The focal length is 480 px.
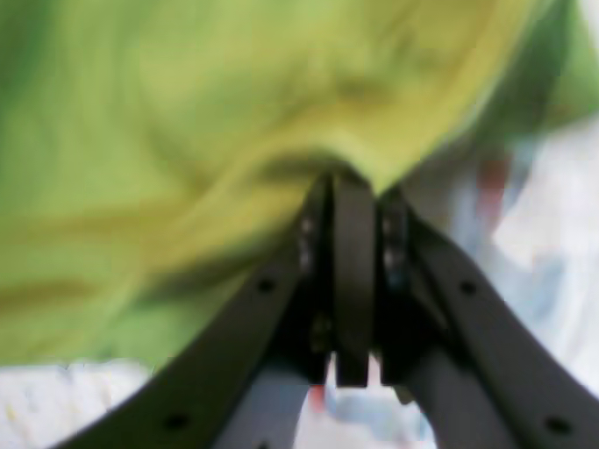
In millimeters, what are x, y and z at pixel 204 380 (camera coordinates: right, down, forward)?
(-12, 21, 65)

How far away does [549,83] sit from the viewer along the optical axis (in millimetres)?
147

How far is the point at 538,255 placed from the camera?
0.547ft

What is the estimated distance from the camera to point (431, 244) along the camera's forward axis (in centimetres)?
9.2

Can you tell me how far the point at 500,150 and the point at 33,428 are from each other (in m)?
0.31

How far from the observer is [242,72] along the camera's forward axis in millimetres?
188

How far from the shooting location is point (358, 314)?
91 mm

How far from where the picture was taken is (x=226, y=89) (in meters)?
0.19

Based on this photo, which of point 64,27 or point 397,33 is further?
point 64,27

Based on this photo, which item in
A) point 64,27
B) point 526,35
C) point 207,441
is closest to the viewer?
point 207,441

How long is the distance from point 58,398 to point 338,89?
235 mm

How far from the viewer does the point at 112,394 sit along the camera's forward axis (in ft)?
0.85

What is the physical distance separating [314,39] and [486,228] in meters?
0.09

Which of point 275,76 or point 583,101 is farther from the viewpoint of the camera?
point 275,76

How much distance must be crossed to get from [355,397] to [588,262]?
0.374ft

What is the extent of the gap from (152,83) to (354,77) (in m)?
0.09

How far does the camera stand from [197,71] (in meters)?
0.20

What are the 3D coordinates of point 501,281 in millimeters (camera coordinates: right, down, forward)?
(77, 22, 175)

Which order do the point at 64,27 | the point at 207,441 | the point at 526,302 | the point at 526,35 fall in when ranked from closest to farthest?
the point at 207,441 → the point at 526,35 → the point at 526,302 → the point at 64,27

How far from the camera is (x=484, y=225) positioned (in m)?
0.17

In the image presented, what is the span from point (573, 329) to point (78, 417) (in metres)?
0.26

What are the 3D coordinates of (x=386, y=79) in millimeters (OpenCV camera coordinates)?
(30, -49, 162)

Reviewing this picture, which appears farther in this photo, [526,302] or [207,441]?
[526,302]
